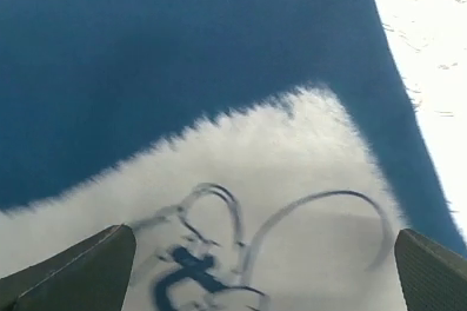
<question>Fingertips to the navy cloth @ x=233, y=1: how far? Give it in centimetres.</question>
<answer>8.4</answer>
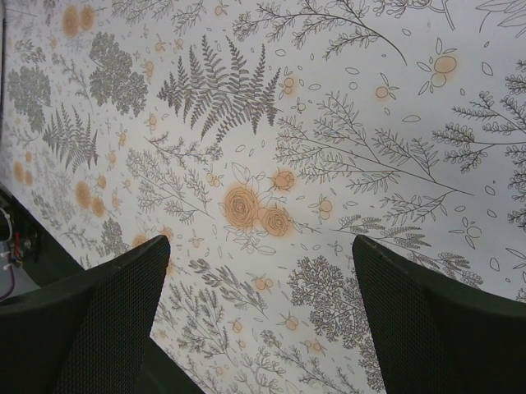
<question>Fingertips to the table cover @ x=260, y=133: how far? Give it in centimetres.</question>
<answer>16.7</answer>
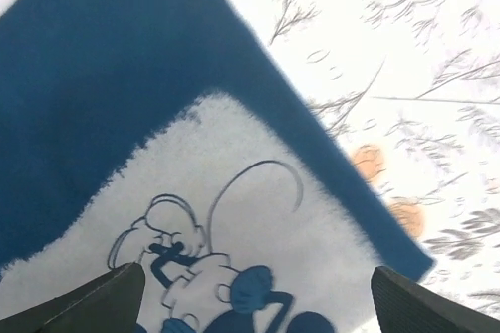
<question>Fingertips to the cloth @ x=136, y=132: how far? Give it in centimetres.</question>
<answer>8.5</answer>
